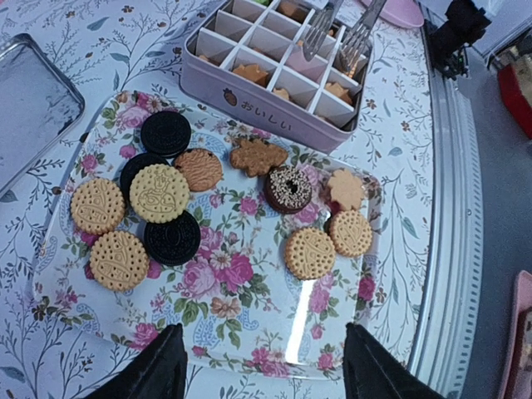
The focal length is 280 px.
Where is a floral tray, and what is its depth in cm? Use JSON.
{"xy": [252, 319], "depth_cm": 22.3}
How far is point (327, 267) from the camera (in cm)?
24.6
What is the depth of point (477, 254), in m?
0.338
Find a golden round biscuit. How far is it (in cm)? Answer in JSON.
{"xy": [96, 205], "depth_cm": 20.1}
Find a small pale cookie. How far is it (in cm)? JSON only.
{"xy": [309, 253], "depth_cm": 24.4}
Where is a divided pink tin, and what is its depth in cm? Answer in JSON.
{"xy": [244, 32], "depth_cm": 27.4}
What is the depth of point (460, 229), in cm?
33.9
